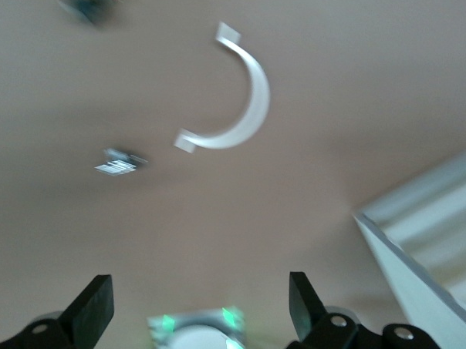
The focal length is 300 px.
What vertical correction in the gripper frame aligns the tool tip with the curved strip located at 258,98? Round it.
6 in up
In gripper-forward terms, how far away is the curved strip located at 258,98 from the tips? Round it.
12 in
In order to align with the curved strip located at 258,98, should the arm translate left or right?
right
